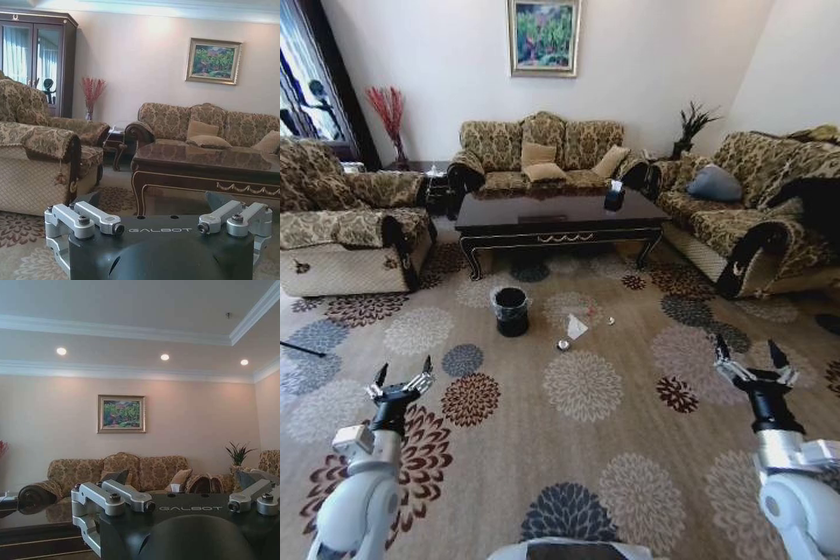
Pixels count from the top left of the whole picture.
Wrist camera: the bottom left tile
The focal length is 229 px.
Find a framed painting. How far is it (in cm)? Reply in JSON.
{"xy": [121, 413], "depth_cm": 383.8}
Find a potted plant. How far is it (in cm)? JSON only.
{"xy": [238, 455], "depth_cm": 386.3}
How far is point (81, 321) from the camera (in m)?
2.864
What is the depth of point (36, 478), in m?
3.373
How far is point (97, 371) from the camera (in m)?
3.864
